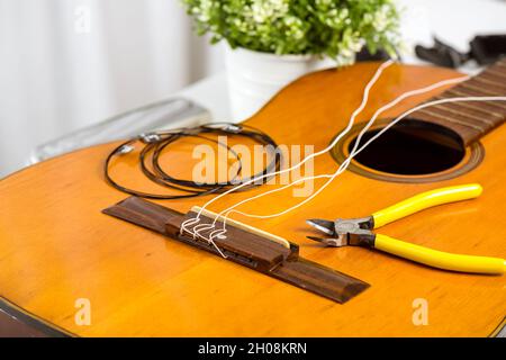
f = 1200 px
From the camera's viewpoint, the farther of the guitar bridge and the guitar soundhole is the guitar soundhole.
Looking at the guitar bridge and the guitar soundhole, the one that is larger in reality is the guitar bridge.
In real life, the white flower pot is about 9.4 cm long.
Measured in 3D, the distance from the guitar soundhole near (409, 152) to the white flower pot near (263, 77) is 16.7 cm.
